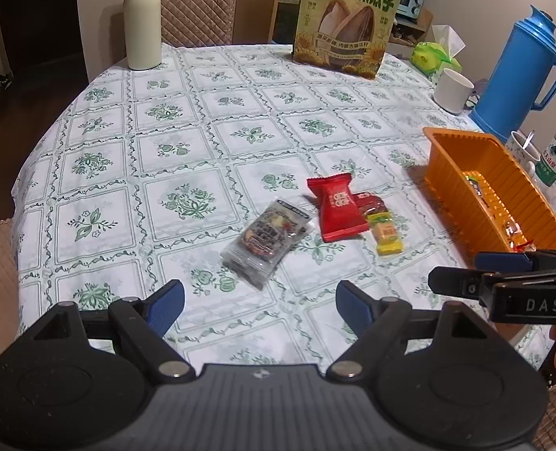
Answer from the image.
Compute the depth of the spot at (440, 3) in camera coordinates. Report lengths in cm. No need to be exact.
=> 99 cm
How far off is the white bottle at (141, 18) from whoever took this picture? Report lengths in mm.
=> 365 mm
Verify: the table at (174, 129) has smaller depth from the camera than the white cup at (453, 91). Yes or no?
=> yes
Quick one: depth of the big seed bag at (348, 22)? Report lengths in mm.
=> 455 mm
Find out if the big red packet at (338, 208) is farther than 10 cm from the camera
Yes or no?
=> yes
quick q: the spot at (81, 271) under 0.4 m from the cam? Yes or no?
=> yes
